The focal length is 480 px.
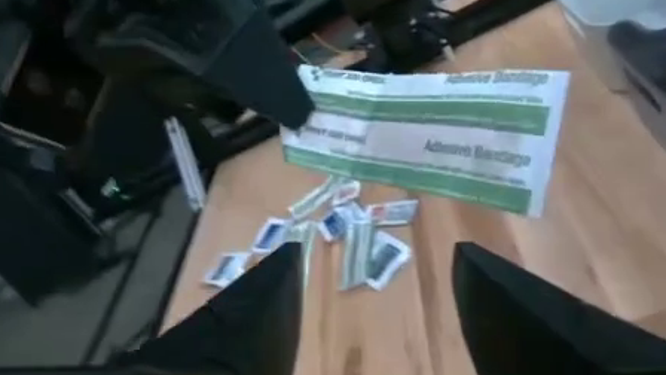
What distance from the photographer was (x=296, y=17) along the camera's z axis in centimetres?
99.9

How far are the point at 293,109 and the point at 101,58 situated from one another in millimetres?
71

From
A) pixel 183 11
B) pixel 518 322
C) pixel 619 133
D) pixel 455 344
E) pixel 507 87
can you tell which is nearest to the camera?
pixel 518 322

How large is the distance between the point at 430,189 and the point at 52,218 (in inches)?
122.49

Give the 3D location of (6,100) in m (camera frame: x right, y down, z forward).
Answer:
(-0.121, -0.032, 0.177)

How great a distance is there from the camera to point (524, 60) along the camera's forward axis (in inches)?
22.37

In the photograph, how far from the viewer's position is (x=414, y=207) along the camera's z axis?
48.6 cm

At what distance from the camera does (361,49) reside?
82.3 cm

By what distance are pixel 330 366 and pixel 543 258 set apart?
0.628 feet

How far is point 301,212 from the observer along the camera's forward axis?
58.2 centimetres

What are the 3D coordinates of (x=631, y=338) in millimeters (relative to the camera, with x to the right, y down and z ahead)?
(39, 20, 62)

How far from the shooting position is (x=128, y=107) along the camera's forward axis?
79.9 cm

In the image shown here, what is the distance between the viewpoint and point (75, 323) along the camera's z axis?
8.303 feet

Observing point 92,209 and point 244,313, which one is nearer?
point 244,313

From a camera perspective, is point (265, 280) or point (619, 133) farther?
point (619, 133)

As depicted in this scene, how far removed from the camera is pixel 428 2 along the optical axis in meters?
0.75

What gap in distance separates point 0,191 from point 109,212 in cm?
220.1

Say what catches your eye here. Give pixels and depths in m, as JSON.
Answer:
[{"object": "green-and-white packet", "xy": [427, 134], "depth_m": 0.133}]
